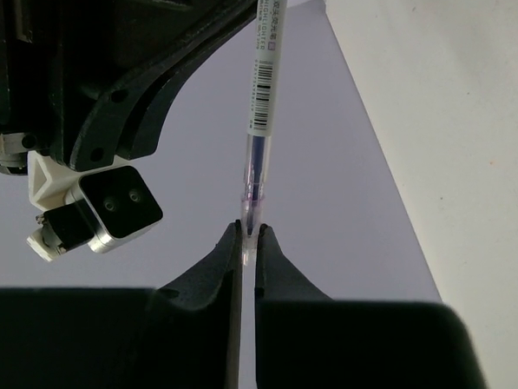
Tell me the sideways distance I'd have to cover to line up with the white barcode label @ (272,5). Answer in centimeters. Should be 0.7 cm to the right.
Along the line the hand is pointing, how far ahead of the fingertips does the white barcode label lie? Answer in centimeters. It's 3.6 cm.
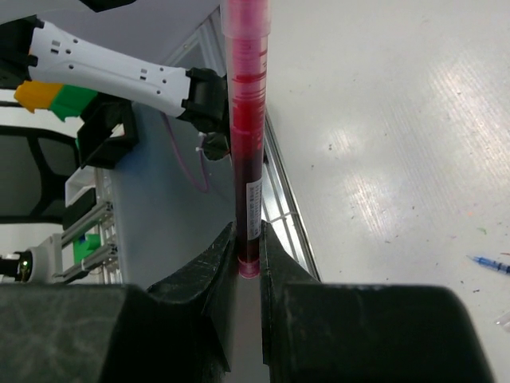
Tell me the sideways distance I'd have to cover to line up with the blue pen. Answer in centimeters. Should be 26.5 cm to the right.
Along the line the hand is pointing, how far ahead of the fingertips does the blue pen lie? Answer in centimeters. It's 7.7 cm.
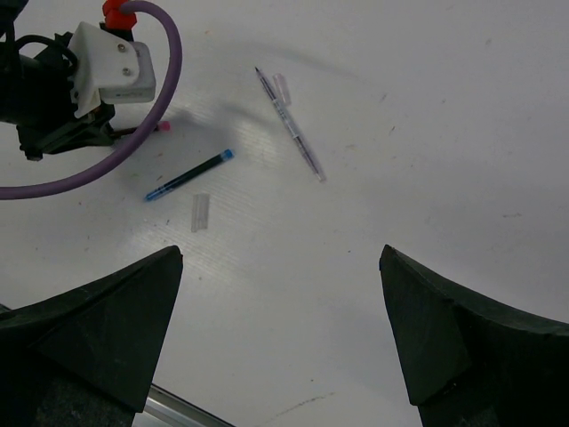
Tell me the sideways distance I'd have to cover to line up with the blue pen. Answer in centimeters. Should be 13.3 cm to the left.
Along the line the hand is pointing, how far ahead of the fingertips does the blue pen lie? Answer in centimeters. It's 19.4 cm.
